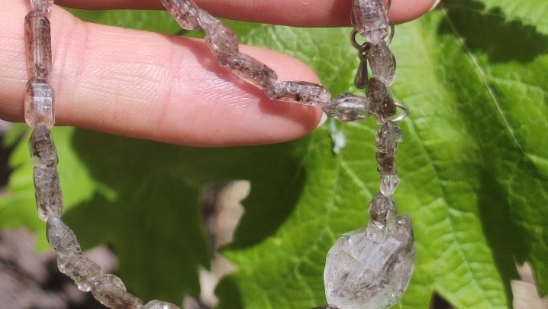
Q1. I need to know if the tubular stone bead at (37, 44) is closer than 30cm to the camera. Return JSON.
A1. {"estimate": true}

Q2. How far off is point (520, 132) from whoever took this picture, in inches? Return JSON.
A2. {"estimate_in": 8.9}

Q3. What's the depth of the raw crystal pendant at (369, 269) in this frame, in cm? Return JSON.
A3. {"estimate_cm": 21.5}

